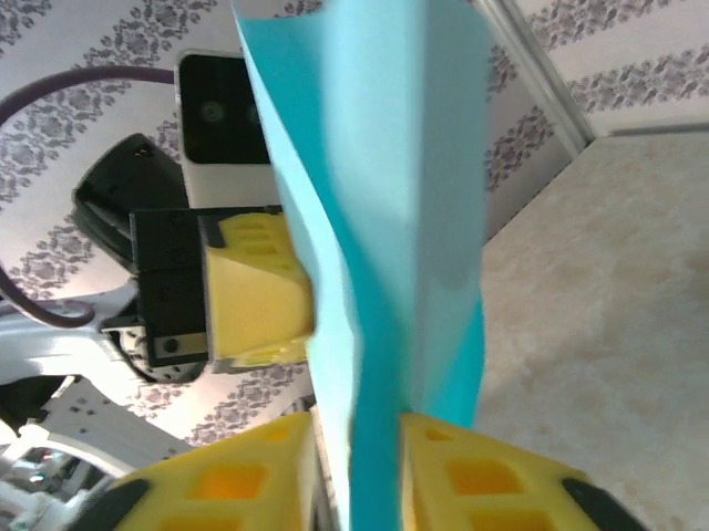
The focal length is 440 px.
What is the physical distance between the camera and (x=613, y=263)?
52.6 centimetres

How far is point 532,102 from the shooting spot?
79.8 cm

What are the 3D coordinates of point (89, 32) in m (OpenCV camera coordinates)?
(-0.385, -0.345, 0.625)

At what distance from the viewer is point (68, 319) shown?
1.034ft

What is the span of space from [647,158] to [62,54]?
2.828 ft

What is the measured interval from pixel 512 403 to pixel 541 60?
23.75 inches

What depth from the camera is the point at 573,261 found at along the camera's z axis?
22.76 inches

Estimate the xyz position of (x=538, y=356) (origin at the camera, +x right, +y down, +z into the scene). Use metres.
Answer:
(0.213, 0.100, 0.501)

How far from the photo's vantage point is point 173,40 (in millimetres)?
648

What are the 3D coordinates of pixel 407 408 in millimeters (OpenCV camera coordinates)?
(11, 30, 94)

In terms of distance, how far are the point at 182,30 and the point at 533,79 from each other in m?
0.594

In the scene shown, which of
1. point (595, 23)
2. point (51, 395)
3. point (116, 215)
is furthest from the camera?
point (595, 23)

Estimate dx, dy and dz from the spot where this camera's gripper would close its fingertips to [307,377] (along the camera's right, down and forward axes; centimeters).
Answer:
(-9.1, 17.0, 73.7)

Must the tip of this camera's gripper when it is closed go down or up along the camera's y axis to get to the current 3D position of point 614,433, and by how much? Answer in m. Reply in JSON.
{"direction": "down", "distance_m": 0.108}

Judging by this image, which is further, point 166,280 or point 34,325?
point 34,325

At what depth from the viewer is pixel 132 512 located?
56 millimetres

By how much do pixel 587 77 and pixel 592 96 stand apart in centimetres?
3.6

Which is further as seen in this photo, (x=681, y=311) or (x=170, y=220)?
(x=681, y=311)

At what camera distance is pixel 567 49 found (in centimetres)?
70.4

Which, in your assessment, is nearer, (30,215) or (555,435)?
(555,435)

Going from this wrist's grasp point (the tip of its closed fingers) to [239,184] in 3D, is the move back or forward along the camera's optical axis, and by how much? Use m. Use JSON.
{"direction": "forward", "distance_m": 0.092}

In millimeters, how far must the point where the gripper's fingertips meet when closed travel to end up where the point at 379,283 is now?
33

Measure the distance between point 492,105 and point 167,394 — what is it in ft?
2.573

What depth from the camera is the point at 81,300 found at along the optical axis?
34.8 centimetres

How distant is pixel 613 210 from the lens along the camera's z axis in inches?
23.44

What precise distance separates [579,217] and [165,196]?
591 mm

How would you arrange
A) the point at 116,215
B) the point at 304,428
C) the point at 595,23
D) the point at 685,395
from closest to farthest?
the point at 304,428
the point at 116,215
the point at 685,395
the point at 595,23
